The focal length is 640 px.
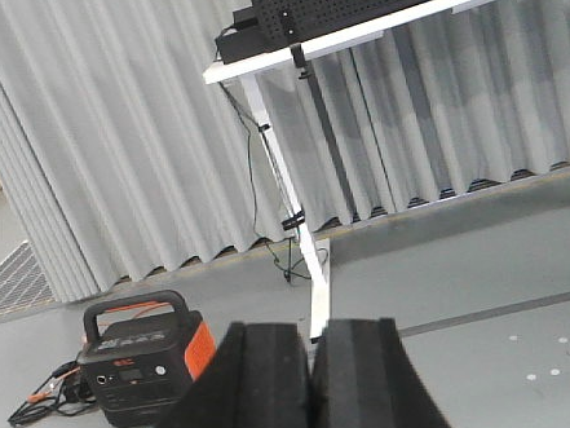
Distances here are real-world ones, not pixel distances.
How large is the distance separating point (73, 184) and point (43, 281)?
0.737 m

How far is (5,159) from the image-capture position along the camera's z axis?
2.501 m

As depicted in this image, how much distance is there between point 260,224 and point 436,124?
0.792 metres

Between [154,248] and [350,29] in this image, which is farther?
[154,248]

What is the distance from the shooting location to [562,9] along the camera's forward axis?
83.96 inches

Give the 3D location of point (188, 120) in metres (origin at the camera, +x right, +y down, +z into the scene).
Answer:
(-0.363, -0.350, 2.404)

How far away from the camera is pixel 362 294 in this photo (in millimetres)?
2046

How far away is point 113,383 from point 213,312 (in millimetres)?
599

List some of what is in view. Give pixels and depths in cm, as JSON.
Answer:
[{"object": "black-and-orange power station", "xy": [142, 361], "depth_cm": 165.2}]

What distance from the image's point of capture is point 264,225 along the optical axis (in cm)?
256.5

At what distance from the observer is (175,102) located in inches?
94.45

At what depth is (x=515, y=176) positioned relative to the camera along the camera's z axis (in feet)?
7.913

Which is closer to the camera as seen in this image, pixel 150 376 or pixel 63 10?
pixel 150 376

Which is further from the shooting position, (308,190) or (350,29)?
(308,190)

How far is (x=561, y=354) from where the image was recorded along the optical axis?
1488mm

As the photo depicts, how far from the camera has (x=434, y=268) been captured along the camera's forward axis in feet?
6.713

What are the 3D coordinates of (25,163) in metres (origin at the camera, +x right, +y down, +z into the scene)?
(-0.996, -0.195, 2.501)

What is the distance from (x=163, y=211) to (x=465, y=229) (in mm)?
1191
